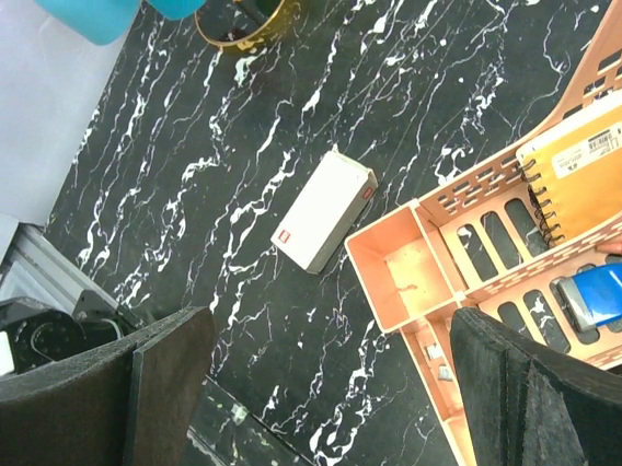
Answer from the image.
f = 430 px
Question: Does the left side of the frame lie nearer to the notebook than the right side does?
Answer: no

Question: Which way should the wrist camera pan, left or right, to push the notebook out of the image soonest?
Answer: left

